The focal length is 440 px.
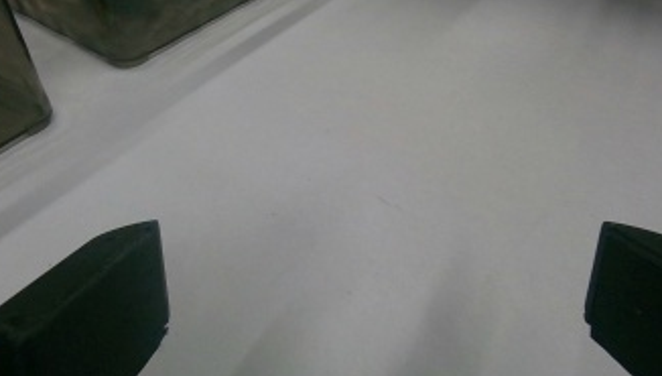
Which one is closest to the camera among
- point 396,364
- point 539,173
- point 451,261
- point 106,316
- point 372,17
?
point 106,316

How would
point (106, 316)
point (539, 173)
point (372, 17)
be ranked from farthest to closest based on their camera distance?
point (372, 17), point (539, 173), point (106, 316)

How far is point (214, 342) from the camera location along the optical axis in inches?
4.92

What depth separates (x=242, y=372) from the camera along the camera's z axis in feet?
0.395

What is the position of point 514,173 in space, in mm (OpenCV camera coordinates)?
(80, -6, 191)

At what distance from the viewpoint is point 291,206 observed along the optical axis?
162mm

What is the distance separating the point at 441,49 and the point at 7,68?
8.03 inches

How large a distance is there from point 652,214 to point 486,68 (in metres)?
0.111

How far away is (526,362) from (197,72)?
179mm

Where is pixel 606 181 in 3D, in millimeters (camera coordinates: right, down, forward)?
(123, -3, 196)

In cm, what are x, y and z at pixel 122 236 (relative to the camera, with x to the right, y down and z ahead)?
(-3.9, 0.9, 8.2)

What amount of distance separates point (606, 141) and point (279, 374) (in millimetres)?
193

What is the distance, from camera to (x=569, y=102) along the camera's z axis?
0.235 m

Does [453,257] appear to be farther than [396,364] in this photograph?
Yes

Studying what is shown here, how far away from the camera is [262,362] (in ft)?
0.404

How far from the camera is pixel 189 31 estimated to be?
22.4 cm

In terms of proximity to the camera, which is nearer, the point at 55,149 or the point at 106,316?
the point at 106,316

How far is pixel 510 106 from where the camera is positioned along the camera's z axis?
0.225 metres

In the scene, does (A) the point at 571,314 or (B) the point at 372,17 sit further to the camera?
(B) the point at 372,17

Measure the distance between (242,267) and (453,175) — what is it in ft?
0.314

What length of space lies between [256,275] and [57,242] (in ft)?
0.210

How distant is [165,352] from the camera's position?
0.398 ft

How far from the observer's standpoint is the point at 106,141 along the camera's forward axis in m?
0.172
